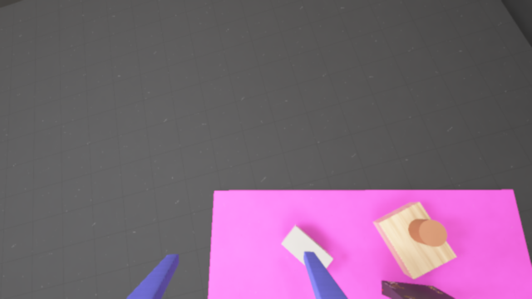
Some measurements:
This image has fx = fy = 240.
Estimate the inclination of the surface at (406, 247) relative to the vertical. 90°
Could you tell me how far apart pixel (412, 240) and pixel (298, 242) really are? 15.3 cm
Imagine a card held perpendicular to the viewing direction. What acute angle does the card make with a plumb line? 74°
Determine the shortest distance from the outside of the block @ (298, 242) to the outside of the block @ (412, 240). 8.1 cm
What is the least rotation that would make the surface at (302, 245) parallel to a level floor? 0°
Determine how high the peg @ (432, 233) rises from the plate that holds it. 3.0 cm
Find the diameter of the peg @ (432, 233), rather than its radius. 3.2 cm
